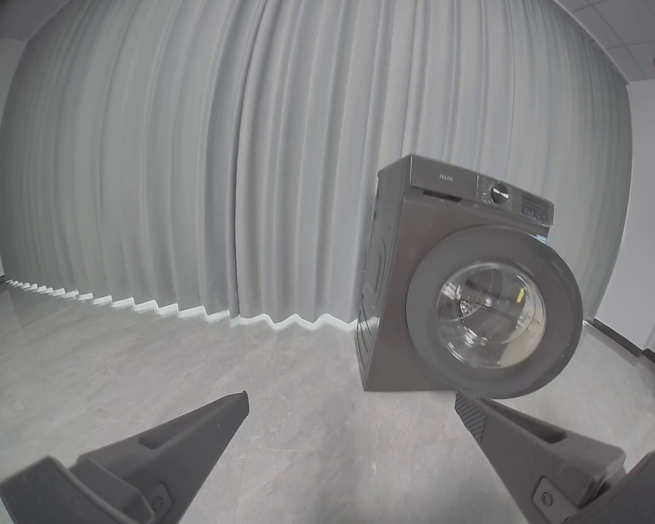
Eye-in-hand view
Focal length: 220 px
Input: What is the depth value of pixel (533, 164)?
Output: 96.1 centimeters
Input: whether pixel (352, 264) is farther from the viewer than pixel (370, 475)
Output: yes
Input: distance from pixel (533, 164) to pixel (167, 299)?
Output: 240.0 centimeters
